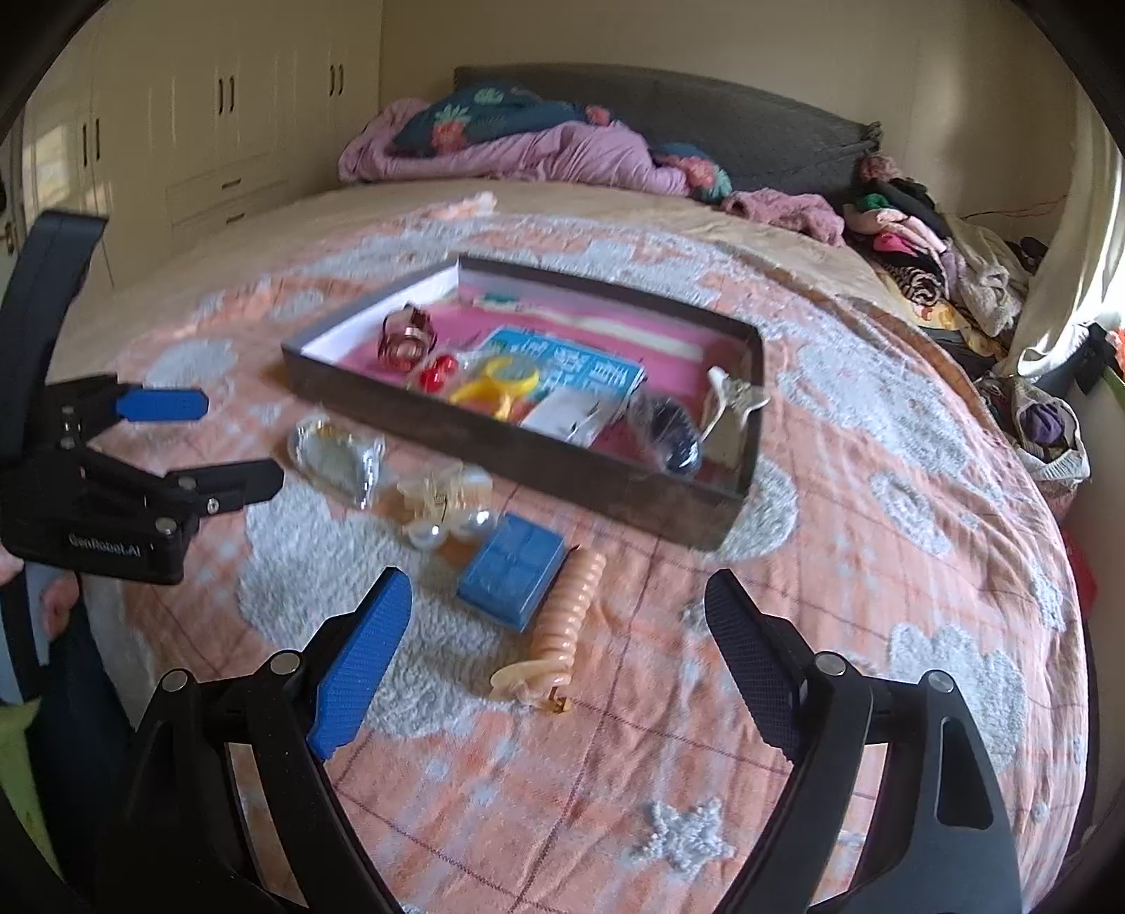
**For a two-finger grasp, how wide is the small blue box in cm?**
3 cm.

